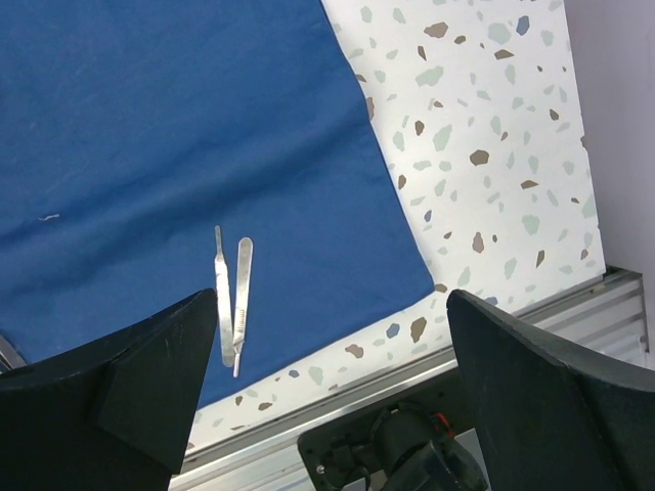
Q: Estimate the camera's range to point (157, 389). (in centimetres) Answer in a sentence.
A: I'd estimate 10.0 cm.
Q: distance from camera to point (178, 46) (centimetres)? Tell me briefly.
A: About 29.5 cm from the camera.
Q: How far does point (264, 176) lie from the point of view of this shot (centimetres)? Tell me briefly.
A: 31.1 cm.
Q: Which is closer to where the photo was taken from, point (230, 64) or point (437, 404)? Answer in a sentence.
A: Point (230, 64) is the nearer one.
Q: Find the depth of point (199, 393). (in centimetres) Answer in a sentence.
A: It's 13.0 cm away.
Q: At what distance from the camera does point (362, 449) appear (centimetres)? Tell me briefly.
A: Roughly 39.5 cm from the viewpoint.
